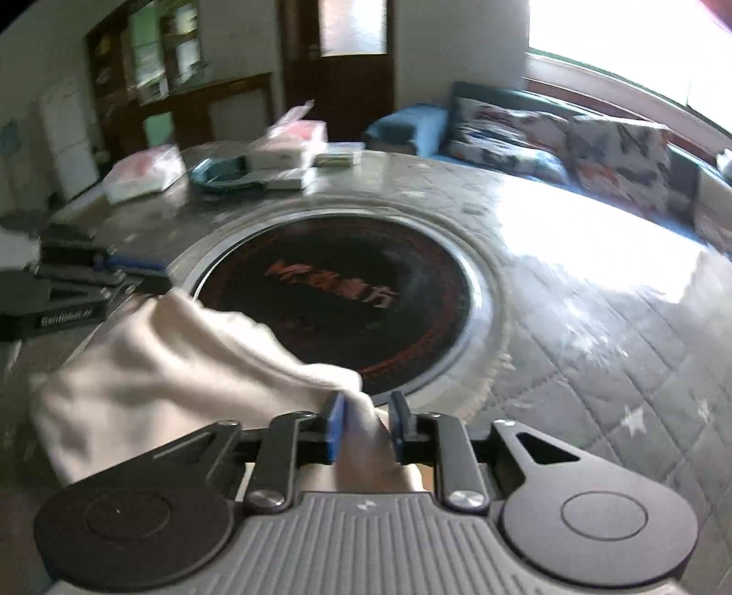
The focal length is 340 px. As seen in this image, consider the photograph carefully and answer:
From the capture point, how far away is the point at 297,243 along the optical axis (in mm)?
322

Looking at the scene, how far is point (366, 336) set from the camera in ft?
0.766

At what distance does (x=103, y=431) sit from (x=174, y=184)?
1.569ft

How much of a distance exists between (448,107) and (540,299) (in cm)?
193.3

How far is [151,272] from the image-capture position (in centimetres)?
21.3

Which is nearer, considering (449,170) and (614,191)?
(449,170)

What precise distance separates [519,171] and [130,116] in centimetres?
407.9

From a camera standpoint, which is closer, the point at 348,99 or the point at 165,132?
the point at 348,99

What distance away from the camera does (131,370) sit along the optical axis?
0.588 feet

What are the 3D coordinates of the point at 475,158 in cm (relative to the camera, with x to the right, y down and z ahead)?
(51.0, -74.8, 141.1)

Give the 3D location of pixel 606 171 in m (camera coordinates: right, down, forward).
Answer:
(1.244, -0.756, 1.307)

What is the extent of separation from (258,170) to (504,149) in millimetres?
1376

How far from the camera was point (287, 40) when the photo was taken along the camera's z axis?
70.07 inches

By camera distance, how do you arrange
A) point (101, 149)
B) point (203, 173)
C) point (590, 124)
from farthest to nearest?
point (101, 149)
point (590, 124)
point (203, 173)

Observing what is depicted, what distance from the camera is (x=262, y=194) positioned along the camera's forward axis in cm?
40.6

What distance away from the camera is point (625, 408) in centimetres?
17.2

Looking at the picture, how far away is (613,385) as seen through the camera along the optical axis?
0.186 metres

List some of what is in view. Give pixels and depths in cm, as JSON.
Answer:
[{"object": "teal tray", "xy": [224, 174], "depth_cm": 44.5}, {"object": "garment", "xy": [174, 366], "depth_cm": 18.1}, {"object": "dark round plate", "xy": [334, 298], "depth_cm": 26.3}, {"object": "grey quilted table", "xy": [618, 366], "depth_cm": 19.7}]
